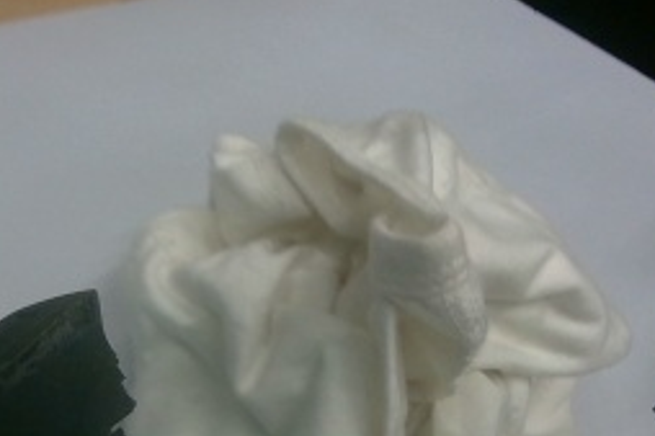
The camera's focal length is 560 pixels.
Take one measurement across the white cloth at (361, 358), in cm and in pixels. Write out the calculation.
Physical size ≈ 13.3 cm
Edge pixels: (137, 358), (617, 358)
Size in pixels = 617 - 137 = 480 px
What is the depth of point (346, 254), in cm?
15.5
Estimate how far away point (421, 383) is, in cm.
12.8
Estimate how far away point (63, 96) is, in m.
0.26
